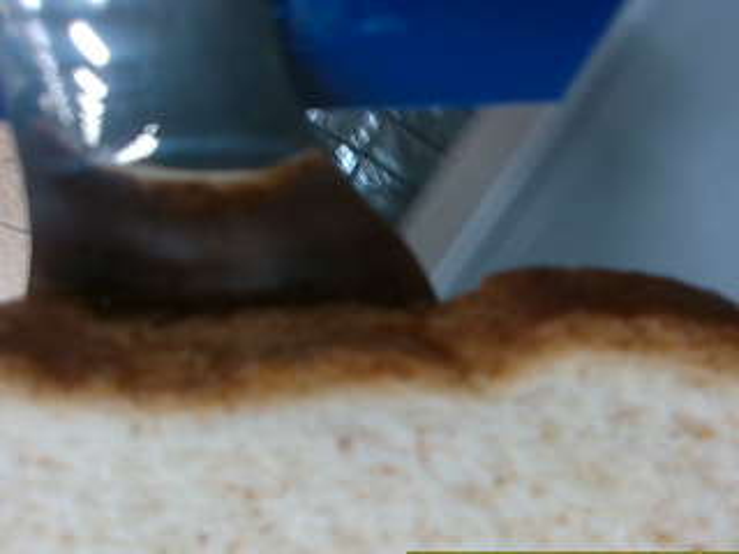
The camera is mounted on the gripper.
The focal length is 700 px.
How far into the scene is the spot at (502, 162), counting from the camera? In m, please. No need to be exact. 0.17 m
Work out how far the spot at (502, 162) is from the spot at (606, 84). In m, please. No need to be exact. 0.03 m
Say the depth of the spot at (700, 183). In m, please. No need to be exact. 0.17 m
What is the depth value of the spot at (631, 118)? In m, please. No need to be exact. 0.16 m
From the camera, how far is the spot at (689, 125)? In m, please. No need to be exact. 0.16 m
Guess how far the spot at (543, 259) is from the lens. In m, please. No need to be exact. 0.17 m
